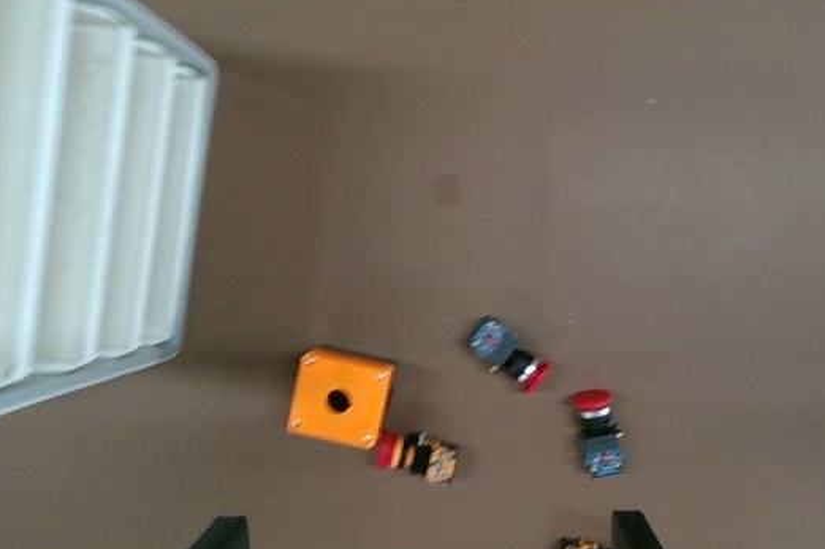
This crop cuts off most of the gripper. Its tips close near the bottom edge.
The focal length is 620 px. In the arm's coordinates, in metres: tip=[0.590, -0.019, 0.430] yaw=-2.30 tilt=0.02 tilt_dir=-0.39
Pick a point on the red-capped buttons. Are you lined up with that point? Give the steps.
Red-capped buttons: pixel (594, 432)
Spot straight below the gripper: (465, 328)
Offset right in the picture ~ 0.121 m
Offset up in the picture ~ -0.101 m
Picture right, in the arm's axes = (cos(yaw), sin(yaw)) = (cos(-2.30), sin(-2.30)) = (-0.666, -0.746)
Picture up, in the arm's axes = (-sin(yaw), cos(yaw)) = (0.746, -0.666)
Move = offset right * picture right + offset up * picture up = 0.121 * (-0.666, -0.746) + (-0.101) * (0.746, -0.666) = (-0.156, -0.023) m
Target = tip + move = (0.590, -0.019) + (-0.156, -0.023) = (0.434, -0.042) m
Distance to move = sqrt((-0.156)**2 + (-0.023)**2) = 0.158 m
Lined up (within 0.02 m)? 0.158 >= 0.02, so no
